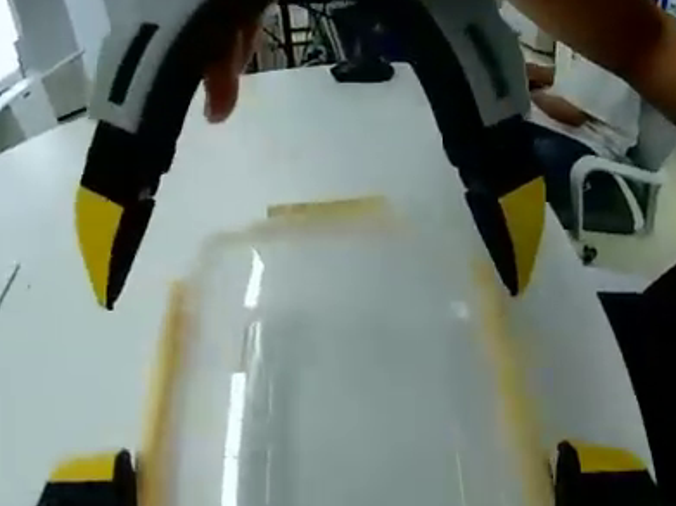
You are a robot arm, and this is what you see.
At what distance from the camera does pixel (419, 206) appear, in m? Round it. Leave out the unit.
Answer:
0.30
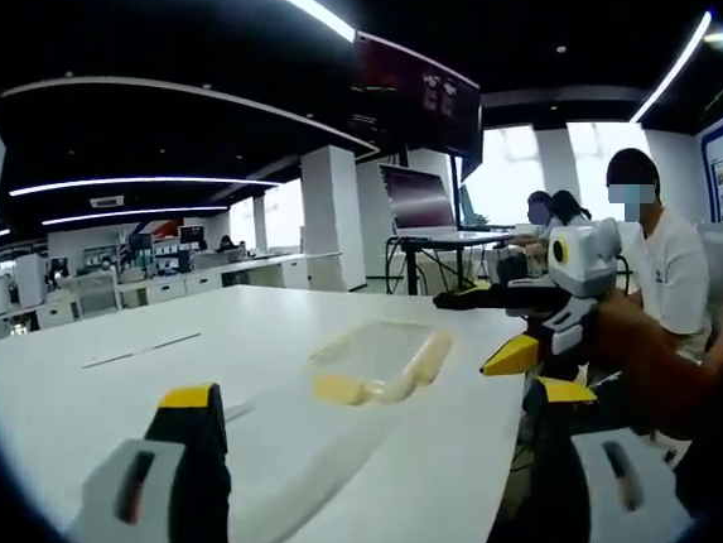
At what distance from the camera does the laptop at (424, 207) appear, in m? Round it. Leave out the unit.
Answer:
0.88
